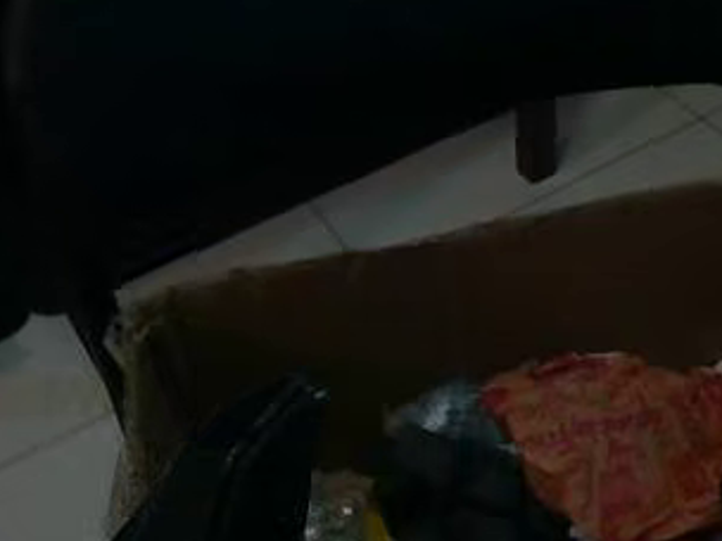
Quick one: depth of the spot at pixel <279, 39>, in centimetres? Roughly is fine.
52 cm

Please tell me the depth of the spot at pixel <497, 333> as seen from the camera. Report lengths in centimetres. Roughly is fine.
52 cm

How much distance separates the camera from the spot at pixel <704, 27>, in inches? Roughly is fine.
21 in

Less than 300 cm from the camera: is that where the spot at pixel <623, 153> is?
yes

